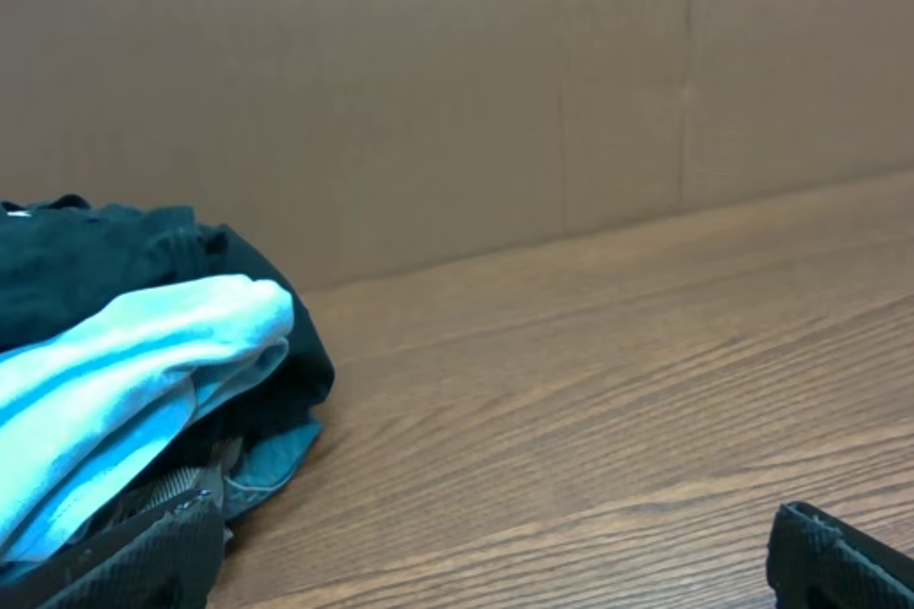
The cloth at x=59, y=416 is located 0.23 m from the end effector's fingertips.
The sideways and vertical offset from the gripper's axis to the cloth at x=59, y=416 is 0.18 m to the left and 0.07 m down.
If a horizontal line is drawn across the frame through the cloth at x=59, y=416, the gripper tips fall below it.
